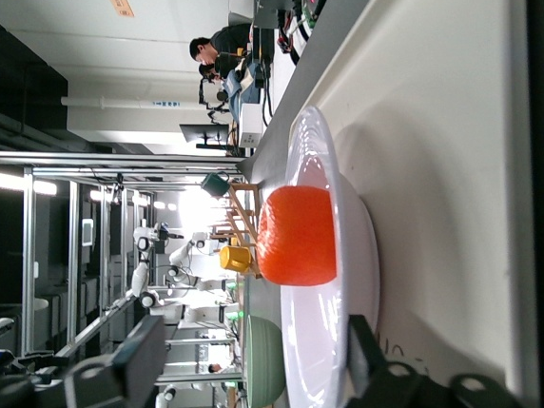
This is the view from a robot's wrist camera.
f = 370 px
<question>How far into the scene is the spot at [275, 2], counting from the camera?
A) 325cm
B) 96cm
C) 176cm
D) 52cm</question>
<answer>D</answer>
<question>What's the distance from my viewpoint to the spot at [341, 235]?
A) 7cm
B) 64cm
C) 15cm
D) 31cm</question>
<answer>C</answer>
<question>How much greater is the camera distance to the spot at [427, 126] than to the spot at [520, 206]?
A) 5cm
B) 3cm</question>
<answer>A</answer>
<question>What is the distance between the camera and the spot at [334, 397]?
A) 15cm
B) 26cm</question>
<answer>A</answer>
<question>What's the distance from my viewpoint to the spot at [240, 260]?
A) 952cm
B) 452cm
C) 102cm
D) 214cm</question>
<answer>C</answer>
